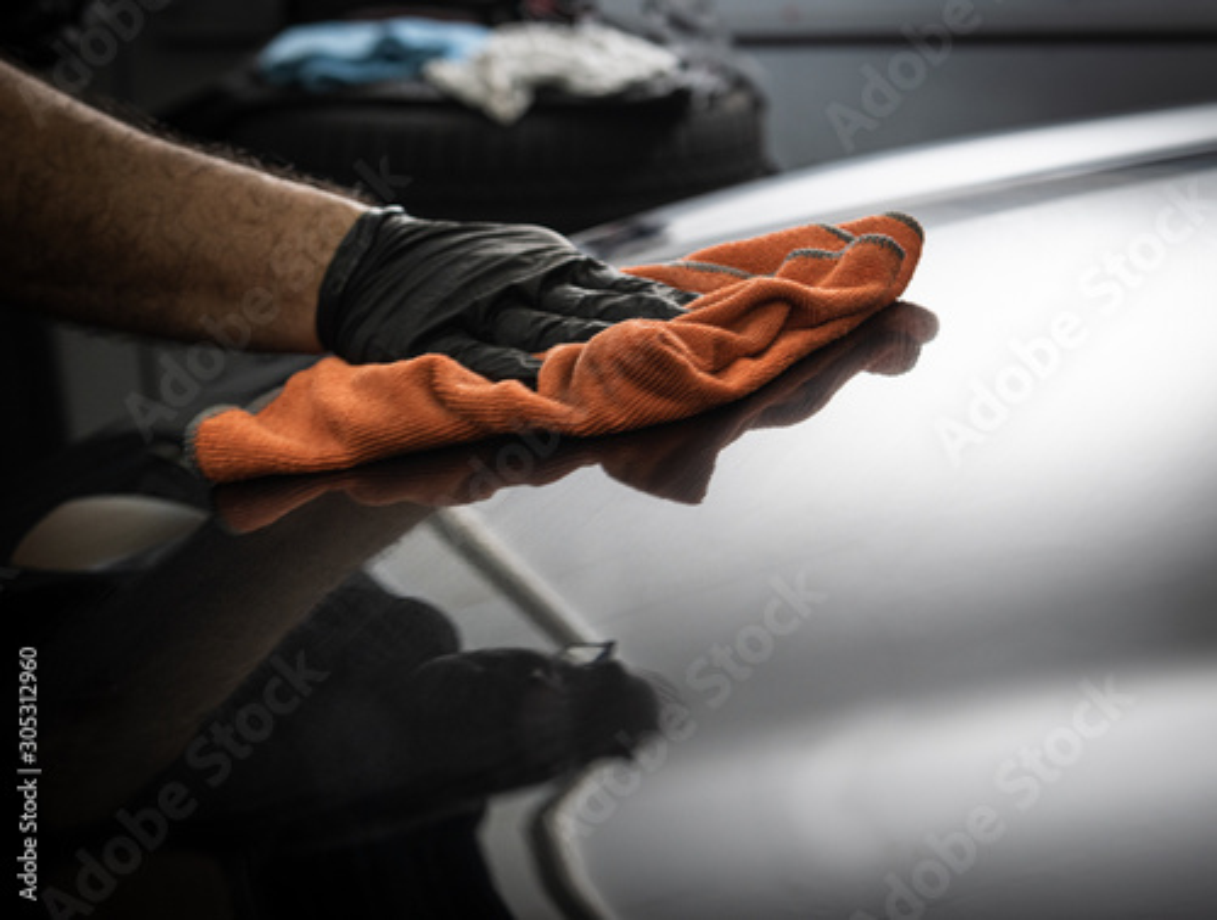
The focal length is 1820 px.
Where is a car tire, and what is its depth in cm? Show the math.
Pixel: (500, 159)
Edges: (169, 120), (767, 164)
Size in pixels = √((767 - 169)² + (164 - 120)²) = 600 px
True size ≈ 58.2 cm
Distance = focal length × true size / size in pixels = 1820 × 58.2 / 600 = 176.5 cm
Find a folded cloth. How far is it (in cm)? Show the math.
Pixel: (587, 376)
Edges: (193, 463), (916, 259)
Size in pixels = √((916 - 193)² + (463 - 259)²) = 751 px
True size ≈ 36.3 cm
Distance = focal length × true size / size in pixels = 1820 × 36.3 / 751 = 88.0 cm
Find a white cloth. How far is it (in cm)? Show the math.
Pixel: (548, 66)
Edges: (427, 79), (673, 54)
Size in pixels = √((673 - 427)² + (79 - 54)²) = 247 px
True size ≈ 24.8 cm
Distance = focal length × true size / size in pixels = 1820 × 24.8 / 247 = 182.7 cm
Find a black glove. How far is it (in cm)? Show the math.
Pixel: (473, 295)
Edges: (322, 290), (687, 300)
Size in pixels = √((687 - 322)² + (300 - 290)²) = 365 px
True size ≈ 18.9 cm
Distance = focal length × true size / size in pixels = 1820 × 18.9 / 365 = 94.2 cm
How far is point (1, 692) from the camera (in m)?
0.776
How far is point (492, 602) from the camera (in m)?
0.780
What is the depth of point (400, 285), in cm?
94.8
